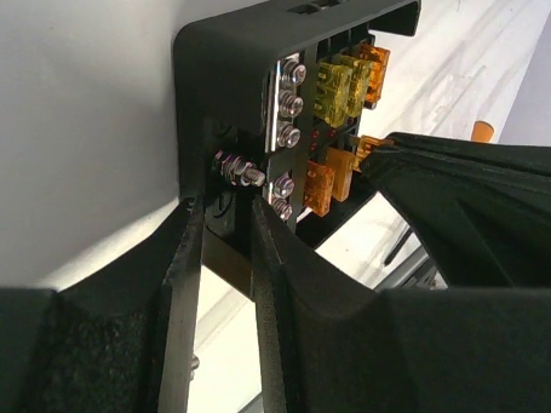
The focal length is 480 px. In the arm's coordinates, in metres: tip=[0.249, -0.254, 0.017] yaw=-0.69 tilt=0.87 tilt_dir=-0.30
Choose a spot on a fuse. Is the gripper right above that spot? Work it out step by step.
Fuse: pixel (319, 182)
Going straight down, the gripper lands at: (207, 201)
Gap right in the image ≈ 0.031 m
Gap up in the image ≈ 0.001 m
Image right, in the arm's axes = (cos(yaw), sin(yaw)) = (cos(-0.69), sin(-0.69)) = (0.771, -0.637)
Image up, in the arm's axes = (-sin(yaw), cos(yaw)) = (0.637, 0.771)
Move = gap right * image right + gap up * image up = 0.031 * (0.771, -0.637) + 0.001 * (0.637, 0.771) = (0.025, -0.019) m
Goal = tip + move = (0.249, -0.254) + (0.025, -0.019) = (0.274, -0.273) m
Distance to move = sqrt(0.025^2 + (-0.019)^2) = 0.031 m
Lined up (within 0.02 m)? 0.031 >= 0.02, so no
